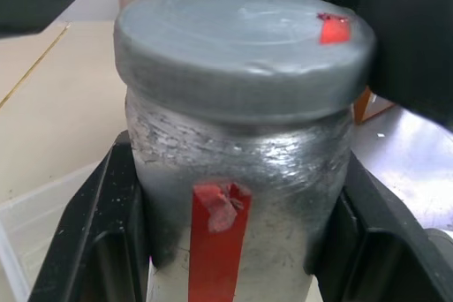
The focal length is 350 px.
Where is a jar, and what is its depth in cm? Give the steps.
Location: (235, 192)
Endpoints: (133, 152), (349, 152)
Size in the image = 349 - 133 = 216 px
Physical size ≈ 3.9 cm
Distance from the camera = focal length * physical size / size in the image = 350 * 3.9 / 216 = 6.3 cm
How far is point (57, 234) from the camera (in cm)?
6.0
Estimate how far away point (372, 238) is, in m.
0.059
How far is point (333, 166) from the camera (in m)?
0.060
